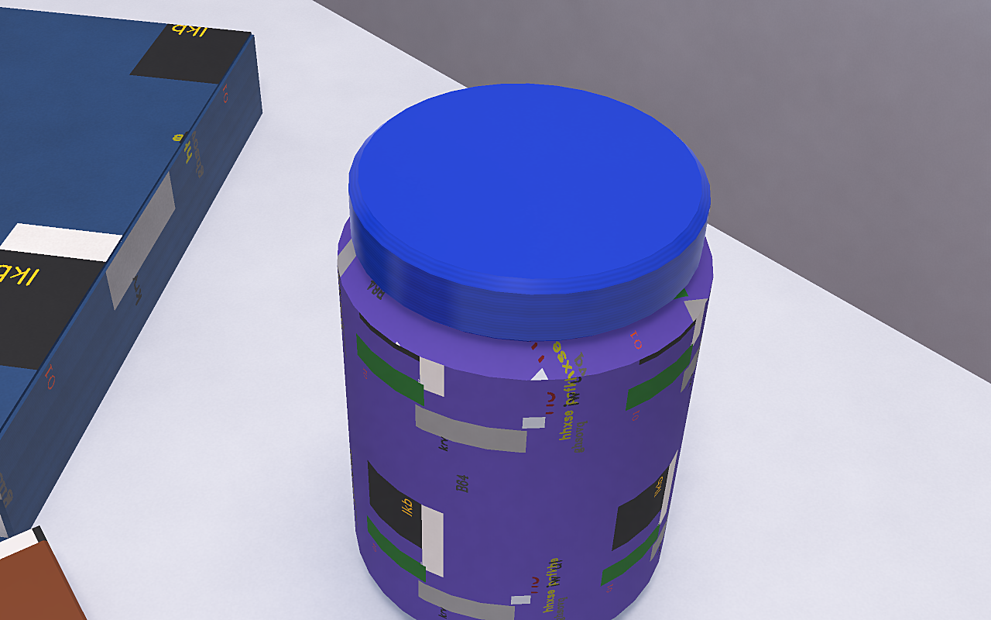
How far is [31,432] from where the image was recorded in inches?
11.96

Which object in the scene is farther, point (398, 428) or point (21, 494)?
point (21, 494)

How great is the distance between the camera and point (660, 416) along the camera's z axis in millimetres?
248

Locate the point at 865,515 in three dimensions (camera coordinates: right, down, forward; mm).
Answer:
(98, 54, 322)

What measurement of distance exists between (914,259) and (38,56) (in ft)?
1.288

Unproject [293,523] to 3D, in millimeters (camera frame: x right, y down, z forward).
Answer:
(-52, 55, 314)

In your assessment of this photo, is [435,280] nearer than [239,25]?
Yes

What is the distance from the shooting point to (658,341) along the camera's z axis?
233 millimetres

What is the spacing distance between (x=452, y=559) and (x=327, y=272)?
0.497 ft

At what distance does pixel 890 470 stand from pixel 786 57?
29.3cm

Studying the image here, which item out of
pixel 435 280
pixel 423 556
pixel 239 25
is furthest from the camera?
pixel 239 25

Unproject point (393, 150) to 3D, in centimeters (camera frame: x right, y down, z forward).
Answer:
(-2.1, -3.2, 24.6)

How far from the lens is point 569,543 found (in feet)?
0.848

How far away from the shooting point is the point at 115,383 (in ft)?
1.150

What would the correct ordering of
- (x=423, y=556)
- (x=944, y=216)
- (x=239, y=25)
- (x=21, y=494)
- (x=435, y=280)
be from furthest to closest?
(x=944, y=216)
(x=239, y=25)
(x=21, y=494)
(x=423, y=556)
(x=435, y=280)

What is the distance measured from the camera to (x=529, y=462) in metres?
0.240

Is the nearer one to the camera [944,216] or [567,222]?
[567,222]

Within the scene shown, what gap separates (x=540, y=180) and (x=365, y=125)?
0.232 metres

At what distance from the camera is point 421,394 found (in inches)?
9.27

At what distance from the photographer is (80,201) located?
0.360 meters

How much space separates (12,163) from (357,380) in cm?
18.0

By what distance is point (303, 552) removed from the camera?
30.7 centimetres
